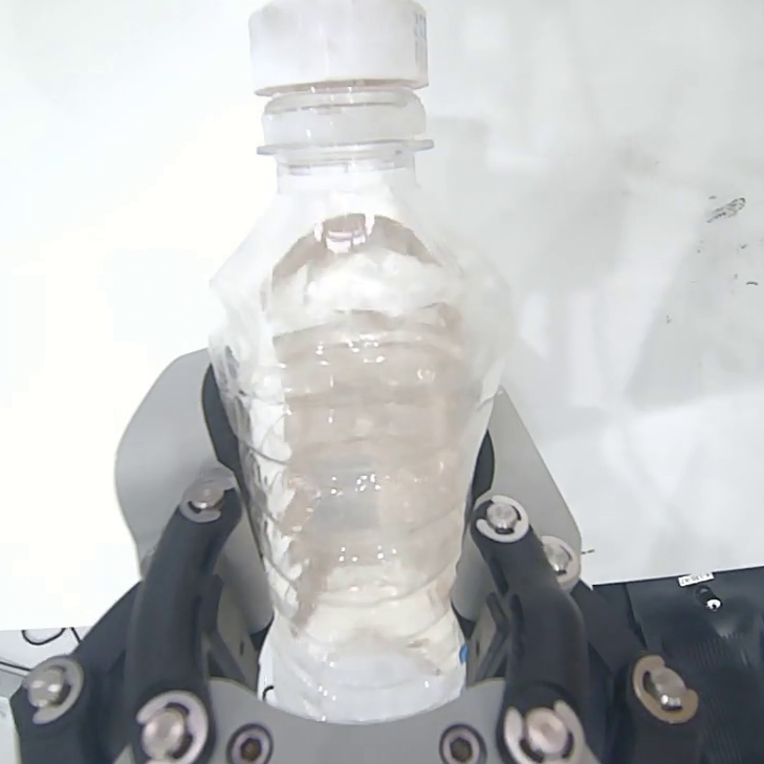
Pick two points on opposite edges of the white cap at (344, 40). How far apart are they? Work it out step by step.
Real span ≈ 3.2 cm
Edge pixels: (251, 44), (426, 37)
Span in the image = √((426 − 251)² + (44 − 37)²) = 175 px
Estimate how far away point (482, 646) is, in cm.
8.8
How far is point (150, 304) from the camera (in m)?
0.20
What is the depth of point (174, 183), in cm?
18.3
